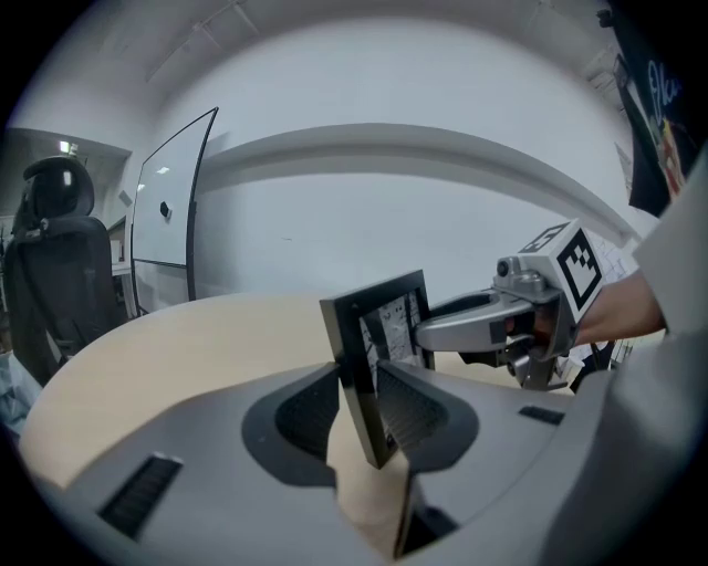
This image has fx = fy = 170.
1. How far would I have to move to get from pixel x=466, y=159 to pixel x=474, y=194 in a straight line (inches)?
7.1 in
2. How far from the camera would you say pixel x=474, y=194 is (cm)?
62.9 cm
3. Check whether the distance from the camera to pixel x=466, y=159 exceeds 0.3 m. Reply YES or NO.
YES
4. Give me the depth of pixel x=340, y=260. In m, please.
0.790 m
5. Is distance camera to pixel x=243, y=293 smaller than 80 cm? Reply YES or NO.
YES
